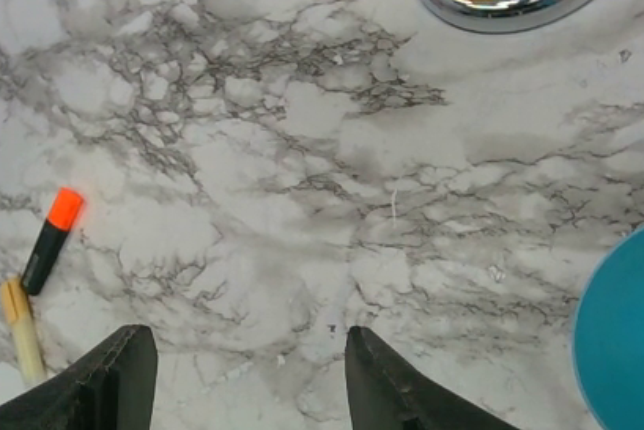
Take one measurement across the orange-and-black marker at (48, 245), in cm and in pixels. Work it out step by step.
Physical span ≈ 10.6 cm
Endpoints: (27, 291), (73, 192)
Apparent span = √((73 − 27)² + (291 − 192)²) = 109 px
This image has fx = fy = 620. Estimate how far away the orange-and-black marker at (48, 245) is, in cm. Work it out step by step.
Depth = focal length × physical span / apparent span = 620 × 10.6 / 109 = 60.3 cm
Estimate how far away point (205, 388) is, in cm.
47.8
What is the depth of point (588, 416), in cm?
34.5
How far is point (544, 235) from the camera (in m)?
0.367
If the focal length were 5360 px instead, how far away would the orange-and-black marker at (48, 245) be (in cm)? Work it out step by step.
Depth = focal length × physical span / apparent span = 5360 × 10.6 / 109 = 521.2 cm
